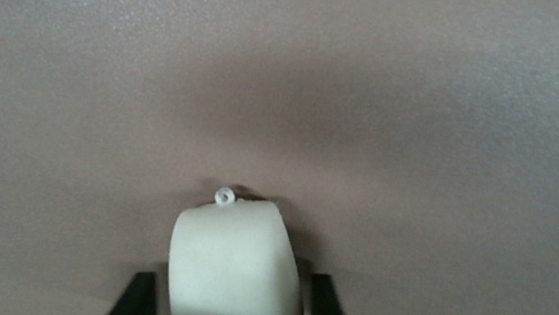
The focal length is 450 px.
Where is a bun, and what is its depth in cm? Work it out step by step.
Pixel: (235, 305)
Edges: (169, 301), (300, 289)
Size in pixels = √((300 - 169)² + (301 - 289)²) = 132 px
True size ≈ 3.8 cm
Distance = focal length × true size / size in pixels = 450 × 3.8 / 132 = 13.0 cm
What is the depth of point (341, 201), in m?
0.15
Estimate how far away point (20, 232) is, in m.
0.16
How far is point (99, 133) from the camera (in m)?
0.15
